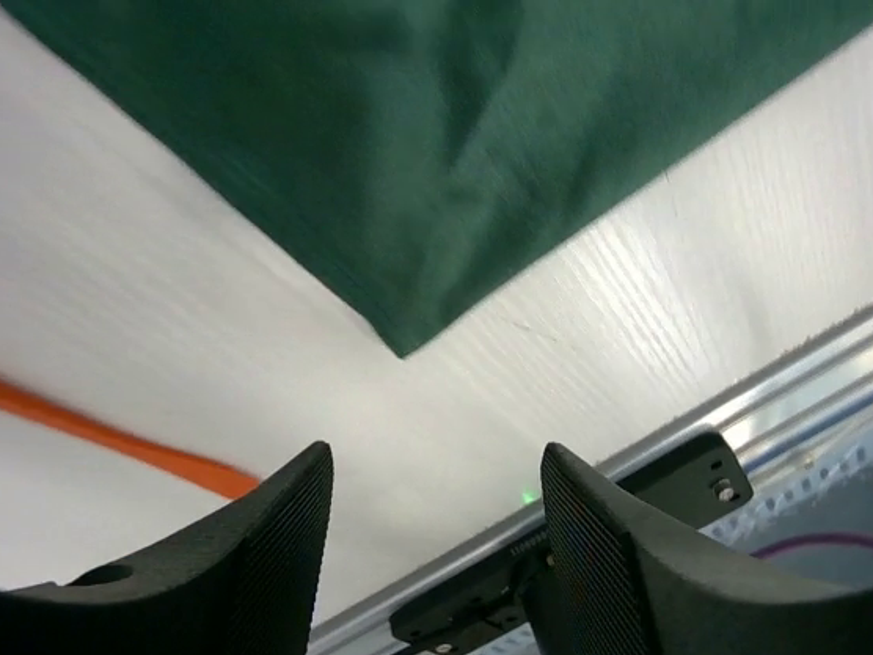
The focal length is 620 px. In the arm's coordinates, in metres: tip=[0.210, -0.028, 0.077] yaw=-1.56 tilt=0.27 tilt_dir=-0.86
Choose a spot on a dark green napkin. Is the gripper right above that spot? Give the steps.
Dark green napkin: pixel (418, 145)
Spot straight below the gripper: (394, 310)
Offset right in the picture: about 0.009 m
Offset up in the picture: about 0.053 m
Picture right, in the arm's axes = (cos(yaw), sin(yaw)) = (cos(-1.56), sin(-1.56)) = (0.011, -1.000)
Picture up, in the arm's axes = (-sin(yaw), cos(yaw)) = (1.000, 0.011)
Move = offset right * picture right + offset up * picture up = 0.009 * (0.011, -1.000) + 0.053 * (1.000, 0.011) = (0.053, -0.008) m
Target = tip + move = (0.210, -0.028) + (0.053, -0.008) = (0.263, -0.036) m
Distance to move = sqrt(0.053^2 + (-0.008)^2) = 0.054 m
Lined up (within 0.02 m)? 0.054 >= 0.02, so no
